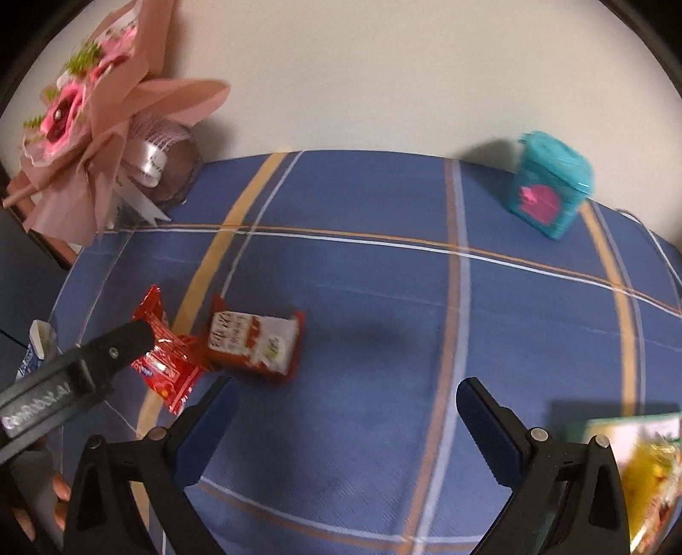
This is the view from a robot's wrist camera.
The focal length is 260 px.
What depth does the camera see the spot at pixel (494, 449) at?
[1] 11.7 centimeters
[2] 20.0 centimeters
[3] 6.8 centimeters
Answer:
3
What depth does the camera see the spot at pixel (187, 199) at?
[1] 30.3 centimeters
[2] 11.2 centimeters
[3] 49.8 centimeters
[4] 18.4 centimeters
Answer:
1
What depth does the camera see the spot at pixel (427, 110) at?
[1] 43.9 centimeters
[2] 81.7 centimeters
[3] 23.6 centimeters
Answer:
3
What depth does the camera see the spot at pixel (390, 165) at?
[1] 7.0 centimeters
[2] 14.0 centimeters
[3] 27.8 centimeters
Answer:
3
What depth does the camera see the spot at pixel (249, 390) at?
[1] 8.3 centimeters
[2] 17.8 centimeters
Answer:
2
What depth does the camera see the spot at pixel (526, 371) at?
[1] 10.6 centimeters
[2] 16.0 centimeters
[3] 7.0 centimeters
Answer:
2
